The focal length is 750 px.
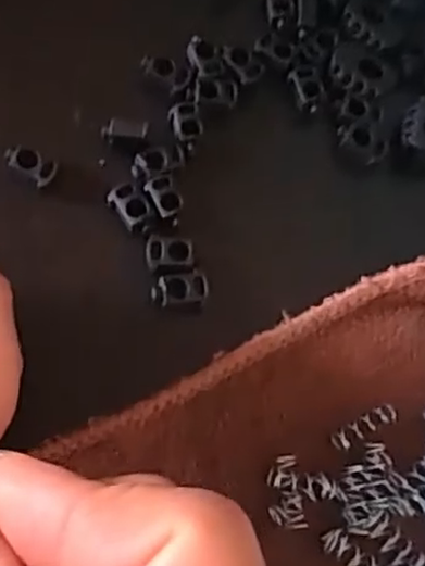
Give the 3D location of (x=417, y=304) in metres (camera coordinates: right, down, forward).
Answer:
(0.060, 0.006, 0.221)

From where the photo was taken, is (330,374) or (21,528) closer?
(21,528)

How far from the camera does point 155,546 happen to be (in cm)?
10.6

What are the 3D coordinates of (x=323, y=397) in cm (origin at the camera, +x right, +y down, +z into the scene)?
(3.1, 3.2, 21.1)

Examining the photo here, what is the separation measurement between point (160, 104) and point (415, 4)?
91 millimetres

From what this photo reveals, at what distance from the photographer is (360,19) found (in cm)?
24.3

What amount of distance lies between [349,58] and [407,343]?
0.302 ft

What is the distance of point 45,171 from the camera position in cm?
21.2

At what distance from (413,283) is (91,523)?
0.134 metres

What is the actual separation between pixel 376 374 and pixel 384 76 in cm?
9.3

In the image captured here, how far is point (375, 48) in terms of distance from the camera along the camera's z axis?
0.789 ft

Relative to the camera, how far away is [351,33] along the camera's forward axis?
242 millimetres

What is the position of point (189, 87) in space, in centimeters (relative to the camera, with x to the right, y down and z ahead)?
(-0.7, -5.9, 22.8)

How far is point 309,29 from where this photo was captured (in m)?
0.240

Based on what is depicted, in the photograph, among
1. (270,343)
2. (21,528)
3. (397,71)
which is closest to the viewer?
(21,528)

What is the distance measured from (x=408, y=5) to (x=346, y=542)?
167mm

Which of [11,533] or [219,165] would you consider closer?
[11,533]

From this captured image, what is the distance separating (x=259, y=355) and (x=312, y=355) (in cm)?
1.6

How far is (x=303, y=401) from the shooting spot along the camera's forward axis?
209 millimetres

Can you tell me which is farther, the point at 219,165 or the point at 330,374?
the point at 219,165

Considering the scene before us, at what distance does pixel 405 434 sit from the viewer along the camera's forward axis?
0.210 metres

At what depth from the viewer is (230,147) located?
0.243 m

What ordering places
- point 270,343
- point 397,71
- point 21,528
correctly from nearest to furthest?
1. point 21,528
2. point 270,343
3. point 397,71
